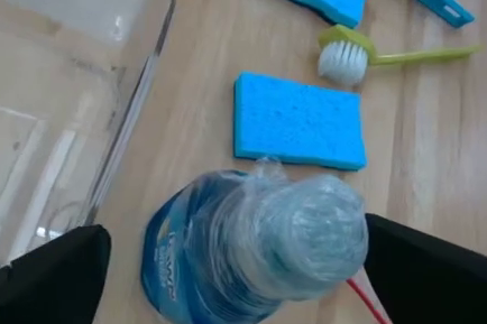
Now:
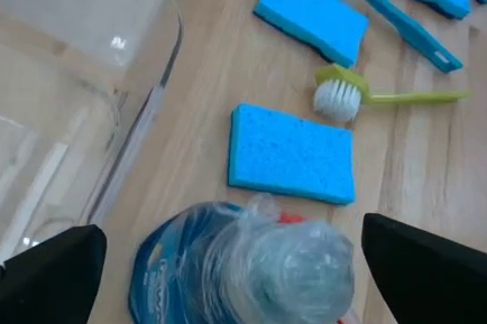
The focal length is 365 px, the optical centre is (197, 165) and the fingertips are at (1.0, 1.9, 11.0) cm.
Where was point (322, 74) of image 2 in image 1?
[326, 37]
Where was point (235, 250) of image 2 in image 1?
[241, 212]
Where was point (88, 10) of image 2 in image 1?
out of view
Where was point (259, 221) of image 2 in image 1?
[266, 182]
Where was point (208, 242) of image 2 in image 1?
[214, 208]
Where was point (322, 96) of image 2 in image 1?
[327, 60]
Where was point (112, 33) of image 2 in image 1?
[107, 9]
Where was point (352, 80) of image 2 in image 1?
[358, 41]
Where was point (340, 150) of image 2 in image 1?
[348, 115]
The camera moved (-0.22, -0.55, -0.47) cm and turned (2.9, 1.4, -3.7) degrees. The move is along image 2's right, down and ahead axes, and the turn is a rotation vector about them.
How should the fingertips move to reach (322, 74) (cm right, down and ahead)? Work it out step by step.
Match in image 1: (326, 37)
Lens distortion: small
Without the rotation = (326, 37) rotated by (-2.9, -1.4, 3.7) degrees = (321, 66)
Parallax in y = 66 - 74 = -8 px, too small to triangulate
Depth by eye: about 30.4 cm
Right of the camera: about 10.5 cm
Down from the camera: about -7.7 cm
Offset = (right, down, depth) - fingertips = (10.5, -7.7, 30.4) - (1.0, 1.9, 11.0) = (9.5, -9.6, 19.4) cm
Would closing now pinch that exact spot? no
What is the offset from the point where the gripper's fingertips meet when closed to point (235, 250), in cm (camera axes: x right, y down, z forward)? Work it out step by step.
Match in image 1: (241, 212)
Lens distortion: small
Without the rotation = (241, 212) rotated by (-2.9, -1.4, 3.7) degrees = (229, 233)
Parallax in y = 233 - 250 = -17 px
Pixels from centre = 233 - 165 = 68 px
Depth = (focal length * move down - pixels from centre * move ahead) / parallax = (365 * (-0.55) - 68 * (-0.47)) / (-17) = (-200.75 - (-31.96)) / (-17) = -168.79 / (-17) = 9.9 cm
Right of the camera = (x - centre x) * depth / focal length = (235 - 197) * 9.9 / 365 = 1.0 cm
Down from the camera = (y - centre y) * depth / focal length = (250 - 165) * 9.9 / 365 = 2.3 cm
Offset = (right, down, depth) - fingertips = (1.0, 2.3, 9.9) - (1.0, 1.9, 11.0) = (0.0, 0.4, -1.1) cm
Would closing now pinch that exact spot? yes
